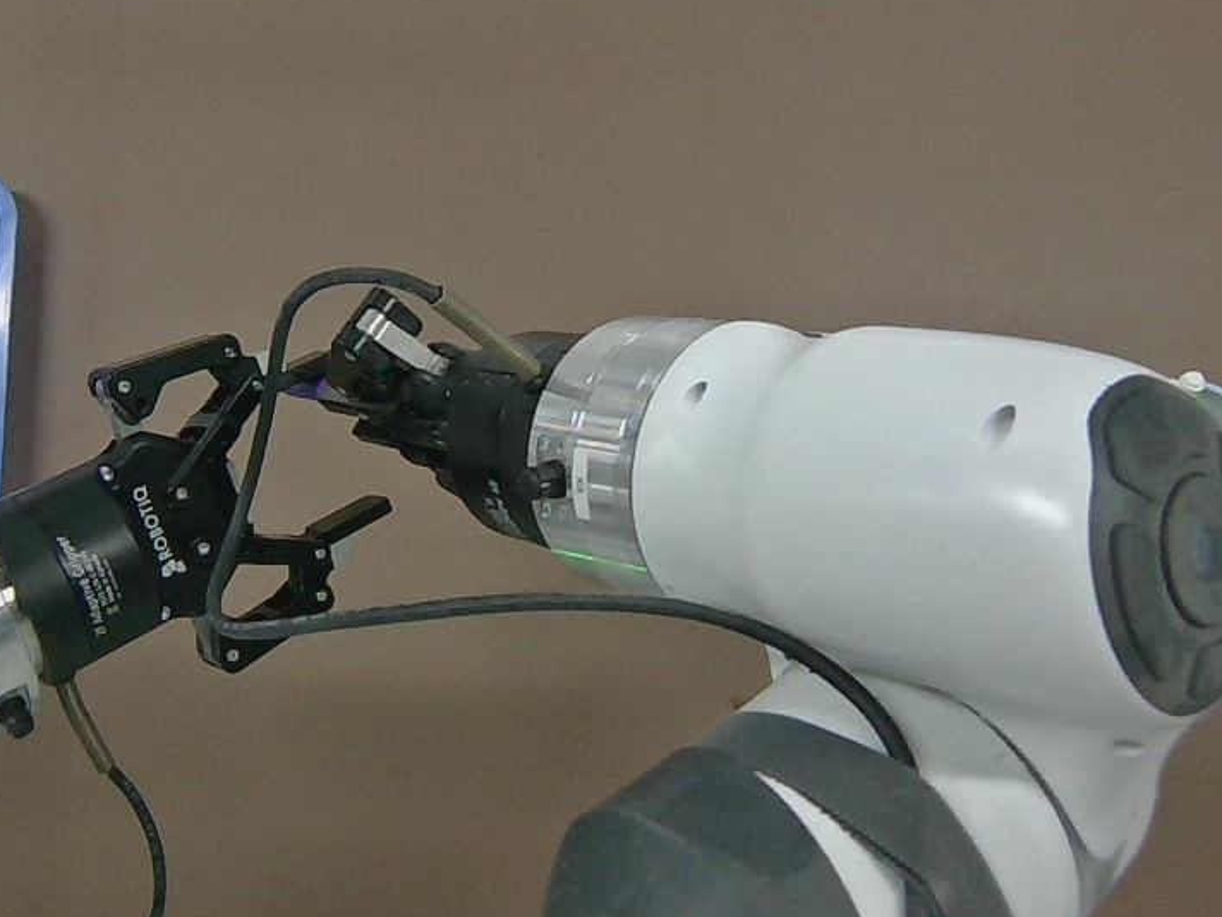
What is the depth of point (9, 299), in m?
0.859
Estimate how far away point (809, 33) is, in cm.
92.8
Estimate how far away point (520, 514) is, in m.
0.384
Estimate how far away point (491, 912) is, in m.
0.823
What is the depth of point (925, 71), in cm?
92.7
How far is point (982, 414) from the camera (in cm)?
25.6
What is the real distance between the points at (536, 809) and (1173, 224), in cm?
64.9
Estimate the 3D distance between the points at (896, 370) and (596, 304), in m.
0.614
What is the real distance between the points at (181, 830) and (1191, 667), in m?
0.745
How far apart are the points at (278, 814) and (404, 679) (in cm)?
12.7
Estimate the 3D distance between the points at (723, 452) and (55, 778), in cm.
70.3
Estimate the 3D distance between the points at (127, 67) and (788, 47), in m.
0.518
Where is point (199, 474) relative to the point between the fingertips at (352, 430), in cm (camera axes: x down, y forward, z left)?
1.6, -6.6, 5.5
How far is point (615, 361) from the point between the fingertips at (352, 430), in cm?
25.0
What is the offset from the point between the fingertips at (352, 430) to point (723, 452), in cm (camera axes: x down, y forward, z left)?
-0.7, -26.5, -13.7
